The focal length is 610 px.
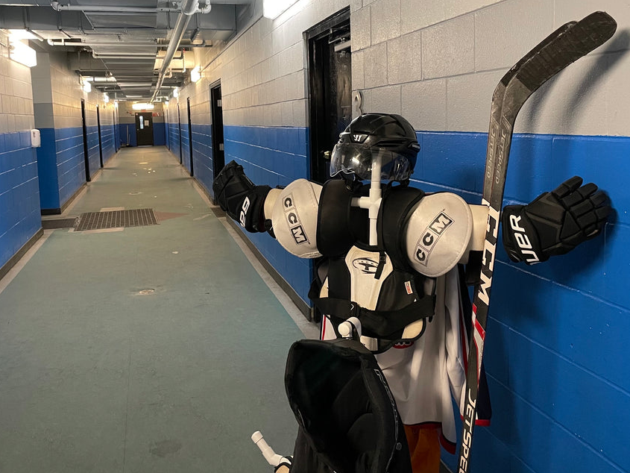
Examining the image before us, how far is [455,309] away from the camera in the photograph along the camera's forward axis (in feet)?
5.96

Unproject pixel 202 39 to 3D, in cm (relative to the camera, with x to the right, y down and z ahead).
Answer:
(-138, -242, 748)

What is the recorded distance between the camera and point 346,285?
1.83 meters

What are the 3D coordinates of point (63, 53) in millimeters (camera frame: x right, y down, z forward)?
(-4379, -3180, 10596)

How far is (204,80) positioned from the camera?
1030 cm

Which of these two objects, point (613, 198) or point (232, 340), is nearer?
point (613, 198)

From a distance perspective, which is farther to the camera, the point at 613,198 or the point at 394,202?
the point at 394,202

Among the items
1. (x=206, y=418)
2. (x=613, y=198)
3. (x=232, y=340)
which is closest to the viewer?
(x=613, y=198)

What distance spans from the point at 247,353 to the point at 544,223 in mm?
2528

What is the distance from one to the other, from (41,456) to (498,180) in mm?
2143

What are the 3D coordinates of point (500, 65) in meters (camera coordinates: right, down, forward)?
(0.56, -0.51, 1.84)

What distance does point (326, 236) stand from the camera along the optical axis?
177 centimetres

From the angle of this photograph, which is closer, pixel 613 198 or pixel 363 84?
pixel 613 198

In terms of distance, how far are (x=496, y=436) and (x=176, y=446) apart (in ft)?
4.40

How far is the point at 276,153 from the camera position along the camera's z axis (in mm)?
4980

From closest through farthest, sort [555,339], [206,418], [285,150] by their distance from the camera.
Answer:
[555,339]
[206,418]
[285,150]

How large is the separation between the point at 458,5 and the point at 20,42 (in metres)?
6.05

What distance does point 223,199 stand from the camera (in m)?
2.12

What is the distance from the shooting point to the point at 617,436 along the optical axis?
148 cm

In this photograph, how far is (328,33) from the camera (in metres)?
3.66

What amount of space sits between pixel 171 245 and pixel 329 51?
3.49m

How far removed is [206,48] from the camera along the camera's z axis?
951 cm

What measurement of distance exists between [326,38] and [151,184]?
9.73 metres
